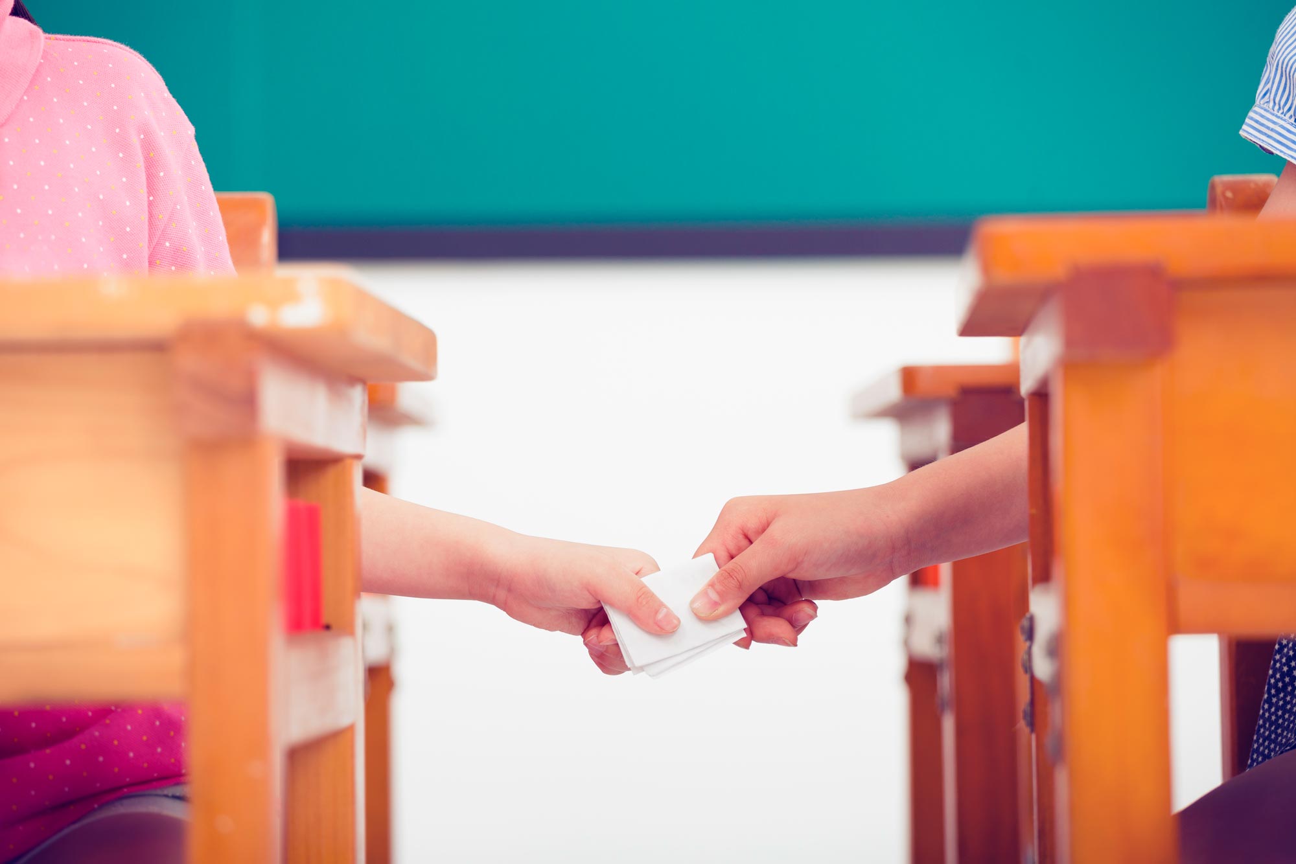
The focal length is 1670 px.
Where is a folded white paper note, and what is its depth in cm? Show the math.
Position in the image: (689, 623)
Edges: (628, 666), (718, 568)
Span in pixels = sqrt((718 - 628)**2 + (666 - 568)**2) = 133 px
Physical span ~ 6.5 cm
Depth = focal length * physical span / span in pixels = 1670 * 6.5 / 133 = 81.6 cm
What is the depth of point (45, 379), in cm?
53.7
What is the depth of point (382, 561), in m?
0.787
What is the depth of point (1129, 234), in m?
0.535
